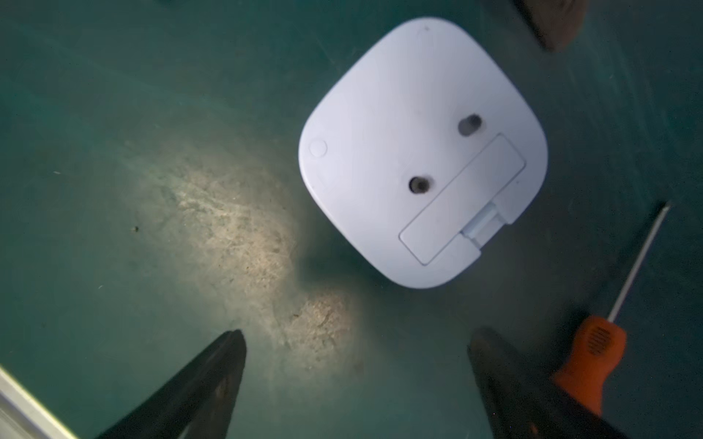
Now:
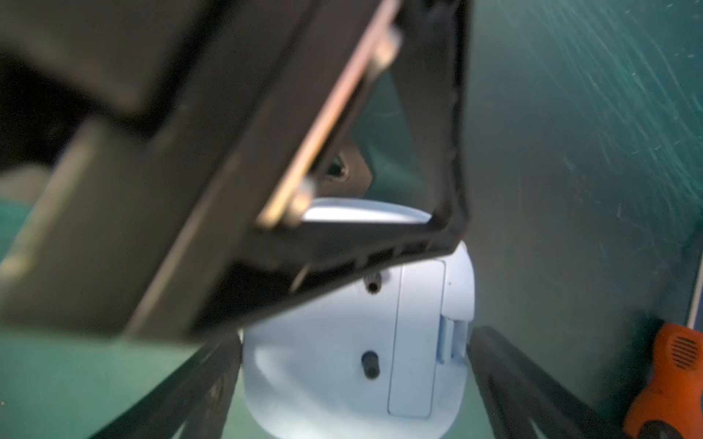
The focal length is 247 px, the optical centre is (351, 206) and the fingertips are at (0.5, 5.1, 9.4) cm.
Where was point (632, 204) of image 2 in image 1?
[583, 201]
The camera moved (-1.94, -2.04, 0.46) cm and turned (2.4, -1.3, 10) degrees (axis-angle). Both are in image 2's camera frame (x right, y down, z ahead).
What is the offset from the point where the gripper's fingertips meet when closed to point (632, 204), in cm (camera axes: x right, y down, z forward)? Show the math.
Match in image 1: (583, 201)
Lens distortion: small
Corrected for the turn = (583, 201) rotated by (-2.4, 1.3, -10) degrees = (589, 170)
Shift in x = 589 - 632 = -43 px
Pixels from centre = 589 - 351 = 238 px
Depth = (focal length × move right - pixels from centre × move ahead) / shift = (247 × (-1.94) - 238 × 0.46) / (-43) = (-479.18 - 109.48) / (-43) = -588.66 / (-43) = 13.7 cm
Right of the camera = (x - centre x) × depth / focal length = (632 - 351) × 13.7 / 247 = 15.6 cm
Down from the camera = (y - centre y) × depth / focal length = (204 - 206) × 13.7 / 247 = -0.1 cm
From the fingertips = (right, down, depth) - fingertips = (15.6, -0.1, 13.7) - (0.5, 5.1, 9.4) = (15.1, -5.2, 4.3) cm
Between the fingers? no
